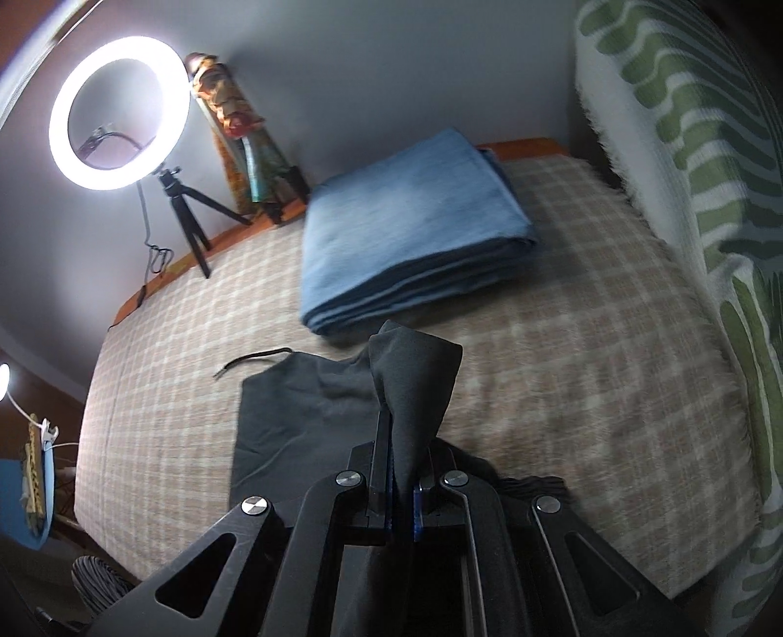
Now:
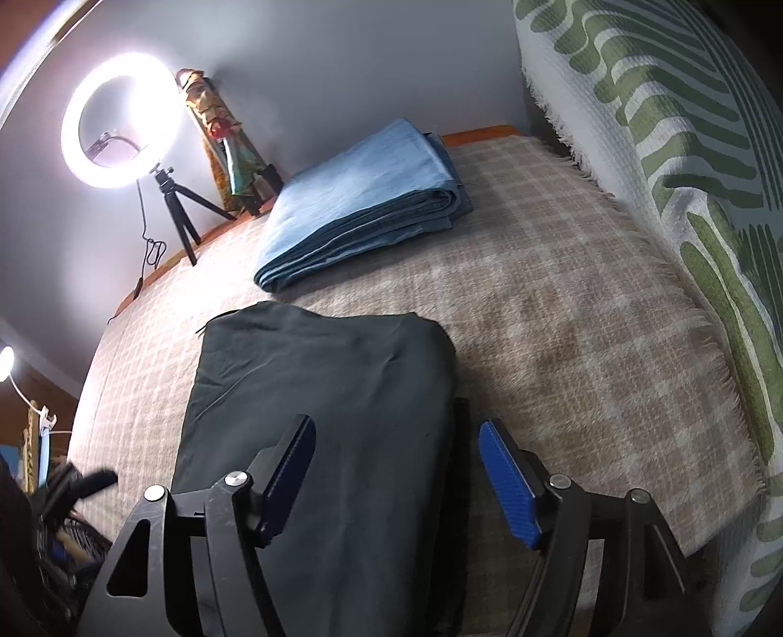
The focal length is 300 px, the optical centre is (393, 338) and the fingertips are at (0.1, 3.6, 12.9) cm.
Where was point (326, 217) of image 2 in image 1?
[382, 246]
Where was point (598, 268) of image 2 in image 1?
[659, 333]
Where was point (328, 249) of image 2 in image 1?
[394, 294]
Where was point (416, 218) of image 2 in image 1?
[493, 265]
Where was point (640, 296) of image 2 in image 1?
[690, 363]
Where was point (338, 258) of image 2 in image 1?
[406, 306]
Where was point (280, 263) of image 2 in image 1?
[335, 305]
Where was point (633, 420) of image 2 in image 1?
[676, 480]
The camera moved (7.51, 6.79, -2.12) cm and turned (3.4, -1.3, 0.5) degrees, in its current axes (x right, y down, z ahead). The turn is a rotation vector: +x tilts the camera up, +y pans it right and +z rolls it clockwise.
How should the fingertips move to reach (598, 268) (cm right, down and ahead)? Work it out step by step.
Match in image 1: (659, 333)
Lens distortion: too large to triangulate
Depth ≈ 21.8 cm
Right of the camera ≈ 18.4 cm
Down from the camera ≈ -6.3 cm
From the fingertips = (right, down, depth) − fingertips = (18.4, -6.3, 21.8) − (0.1, 3.6, 12.9) = (18.3, -9.9, 8.9) cm
Between the fingers? no
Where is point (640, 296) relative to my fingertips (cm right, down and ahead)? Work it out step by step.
Match in image 1: (690, 363)
Lens distortion: too large to triangulate
Depth ≈ 19.0 cm
Right of the camera ≈ 21.1 cm
Down from the camera ≈ -3.6 cm
From the fingertips = (right, down, depth) − fingertips = (21.1, -3.6, 19.0) − (0.1, 3.6, 12.9) = (21.0, -7.2, 6.1) cm
Between the fingers? no
